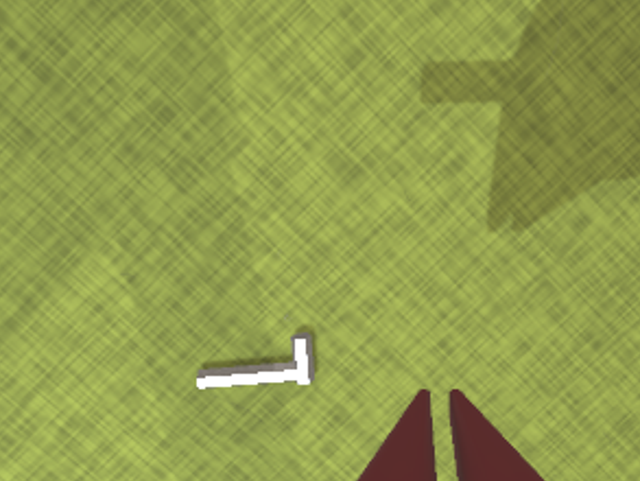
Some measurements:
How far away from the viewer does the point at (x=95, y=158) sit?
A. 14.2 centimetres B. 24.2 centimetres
B
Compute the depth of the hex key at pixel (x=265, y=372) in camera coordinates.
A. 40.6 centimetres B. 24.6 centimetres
B
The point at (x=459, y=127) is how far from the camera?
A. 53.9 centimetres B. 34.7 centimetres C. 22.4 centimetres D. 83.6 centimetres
C
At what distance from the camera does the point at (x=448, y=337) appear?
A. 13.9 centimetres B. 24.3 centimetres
B
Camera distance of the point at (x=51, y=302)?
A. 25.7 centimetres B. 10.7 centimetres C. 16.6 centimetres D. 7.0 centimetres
A
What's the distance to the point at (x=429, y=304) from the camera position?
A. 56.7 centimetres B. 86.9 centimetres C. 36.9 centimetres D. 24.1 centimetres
D
